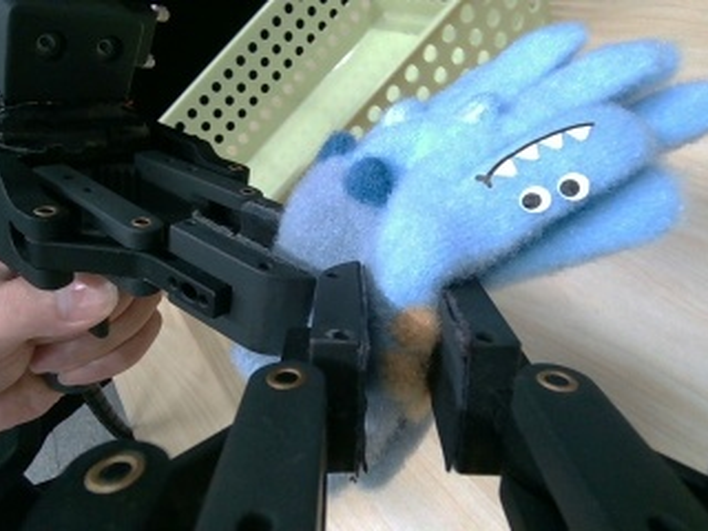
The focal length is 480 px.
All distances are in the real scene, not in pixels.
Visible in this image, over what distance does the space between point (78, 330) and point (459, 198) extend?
124mm

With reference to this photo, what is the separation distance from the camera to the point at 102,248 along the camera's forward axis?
0.389ft

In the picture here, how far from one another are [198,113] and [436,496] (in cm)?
34.1

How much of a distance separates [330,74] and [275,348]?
384 millimetres

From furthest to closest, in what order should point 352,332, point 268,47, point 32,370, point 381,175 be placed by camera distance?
1. point 268,47
2. point 32,370
3. point 381,175
4. point 352,332

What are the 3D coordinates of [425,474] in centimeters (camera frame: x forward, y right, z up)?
(21.9, 3.3, -9.5)

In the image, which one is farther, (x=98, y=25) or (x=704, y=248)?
(x=704, y=248)

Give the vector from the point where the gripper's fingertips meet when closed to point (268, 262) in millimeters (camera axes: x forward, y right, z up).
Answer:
(4, -27, 7)

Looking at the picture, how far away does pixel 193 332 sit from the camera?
363mm

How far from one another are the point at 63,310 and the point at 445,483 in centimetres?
16.8

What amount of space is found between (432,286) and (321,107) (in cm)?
36.9

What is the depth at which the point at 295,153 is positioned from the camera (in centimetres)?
41.6

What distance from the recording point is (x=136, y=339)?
0.660ft

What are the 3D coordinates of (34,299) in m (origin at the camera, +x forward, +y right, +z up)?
(0.141, -0.095, -0.010)

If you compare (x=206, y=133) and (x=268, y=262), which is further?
(x=206, y=133)

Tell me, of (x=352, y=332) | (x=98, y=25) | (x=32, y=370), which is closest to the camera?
(x=352, y=332)

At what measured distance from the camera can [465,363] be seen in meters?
0.071

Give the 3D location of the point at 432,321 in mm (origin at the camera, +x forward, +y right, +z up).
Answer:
(90, 15, -11)

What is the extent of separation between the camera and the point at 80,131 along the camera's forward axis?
159mm

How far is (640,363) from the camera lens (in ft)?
0.646

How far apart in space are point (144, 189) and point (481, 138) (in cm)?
12.3

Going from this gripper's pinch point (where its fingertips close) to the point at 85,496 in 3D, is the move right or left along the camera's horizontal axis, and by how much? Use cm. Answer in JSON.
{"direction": "left", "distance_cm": 3.4}

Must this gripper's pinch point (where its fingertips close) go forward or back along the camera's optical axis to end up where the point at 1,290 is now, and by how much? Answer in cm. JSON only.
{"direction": "forward", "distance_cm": 3.5}

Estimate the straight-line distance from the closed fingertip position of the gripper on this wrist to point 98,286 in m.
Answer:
0.084

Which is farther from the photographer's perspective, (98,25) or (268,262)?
(98,25)

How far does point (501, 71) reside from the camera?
0.107 metres

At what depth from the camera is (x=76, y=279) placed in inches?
5.35
